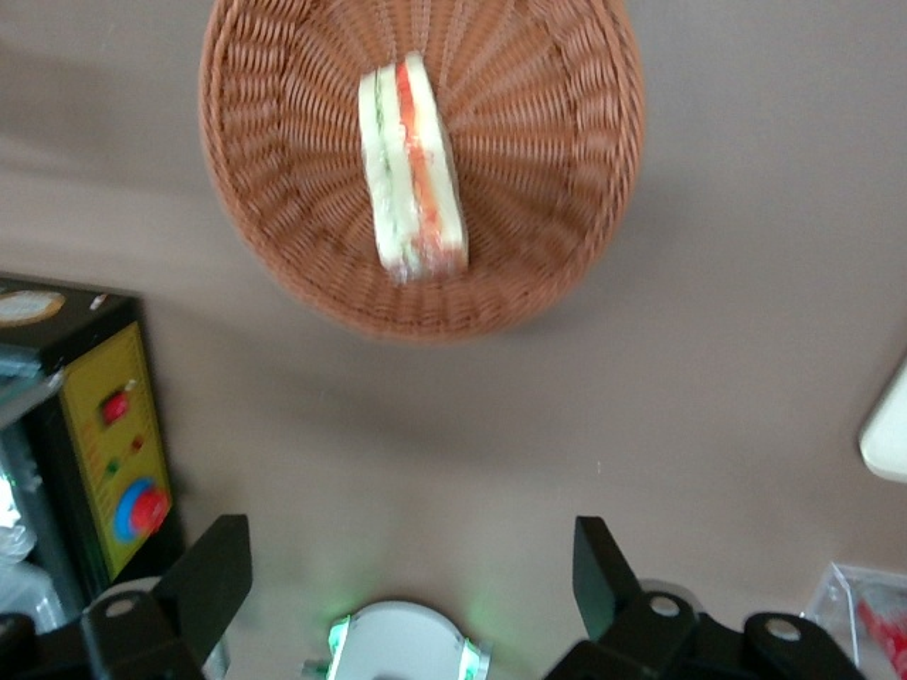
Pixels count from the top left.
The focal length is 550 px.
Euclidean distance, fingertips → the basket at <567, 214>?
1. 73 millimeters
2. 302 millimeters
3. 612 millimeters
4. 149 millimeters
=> 2
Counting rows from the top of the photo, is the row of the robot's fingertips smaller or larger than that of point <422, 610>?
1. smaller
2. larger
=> 1
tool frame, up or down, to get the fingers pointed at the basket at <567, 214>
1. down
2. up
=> 2
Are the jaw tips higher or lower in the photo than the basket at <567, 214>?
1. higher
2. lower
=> 2
